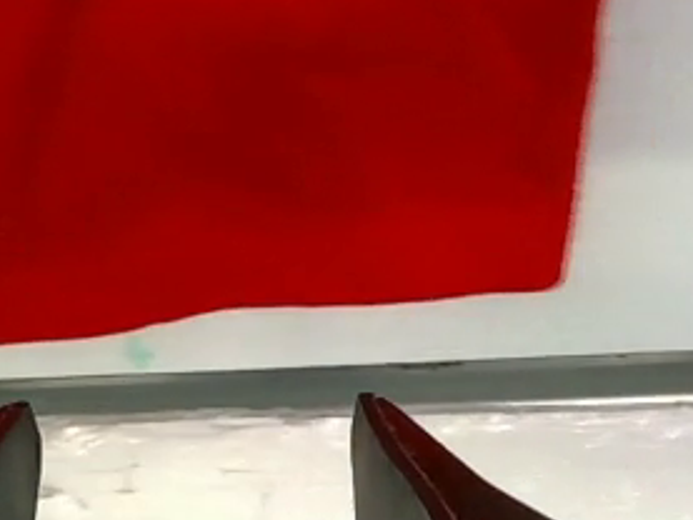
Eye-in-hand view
[request] Depth estimate for point (223, 451), please. I need it in cm.
[reply] It's roughly 23.2 cm from the lens.
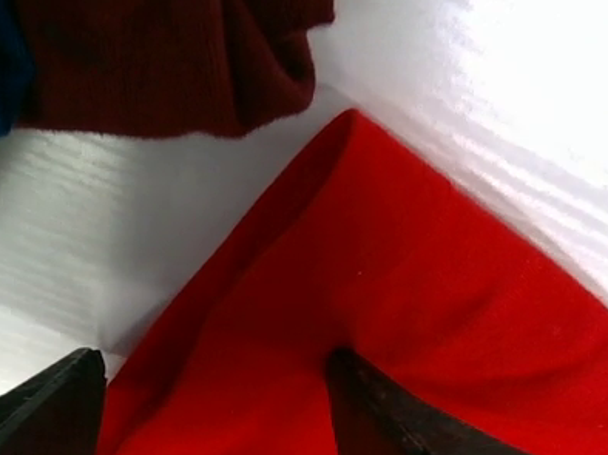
[request] Depth estimate for point (36, 267), please. I need it in cm.
[reply] It's roughly 13.6 cm from the lens.
